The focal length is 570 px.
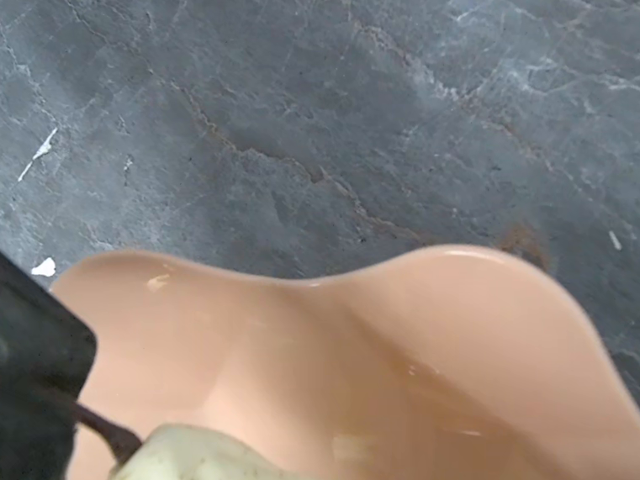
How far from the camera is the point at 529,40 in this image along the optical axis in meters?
0.189

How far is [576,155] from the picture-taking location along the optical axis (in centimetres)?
18.1

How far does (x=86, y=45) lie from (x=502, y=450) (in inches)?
8.05

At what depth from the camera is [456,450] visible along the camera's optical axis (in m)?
0.149

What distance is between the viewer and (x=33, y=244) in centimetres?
21.5

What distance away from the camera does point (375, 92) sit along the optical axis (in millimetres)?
197

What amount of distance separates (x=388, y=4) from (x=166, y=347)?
0.440 ft

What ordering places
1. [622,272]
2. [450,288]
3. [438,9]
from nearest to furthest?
[450,288] < [622,272] < [438,9]

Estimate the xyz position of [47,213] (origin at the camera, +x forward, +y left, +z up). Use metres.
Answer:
(0.216, 0.108, 0.010)

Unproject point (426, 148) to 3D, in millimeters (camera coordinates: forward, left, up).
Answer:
(190, -35, 28)

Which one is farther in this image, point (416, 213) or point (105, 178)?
point (105, 178)

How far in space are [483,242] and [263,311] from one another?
3.09 inches

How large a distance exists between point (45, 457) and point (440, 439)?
104mm

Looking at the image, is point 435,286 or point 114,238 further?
point 114,238

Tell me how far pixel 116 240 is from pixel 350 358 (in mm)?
110

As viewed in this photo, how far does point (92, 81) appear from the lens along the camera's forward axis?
8.73 inches

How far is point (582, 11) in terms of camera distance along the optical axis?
18.7cm

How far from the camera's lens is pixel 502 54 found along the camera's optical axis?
0.624 ft

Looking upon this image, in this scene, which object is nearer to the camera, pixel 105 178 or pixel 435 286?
pixel 435 286

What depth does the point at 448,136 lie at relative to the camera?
0.189 meters

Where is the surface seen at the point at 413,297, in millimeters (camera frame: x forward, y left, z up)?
(127, -20, -12)

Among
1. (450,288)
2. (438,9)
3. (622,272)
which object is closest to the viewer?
(450,288)

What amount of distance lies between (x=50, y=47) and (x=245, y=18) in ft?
0.283
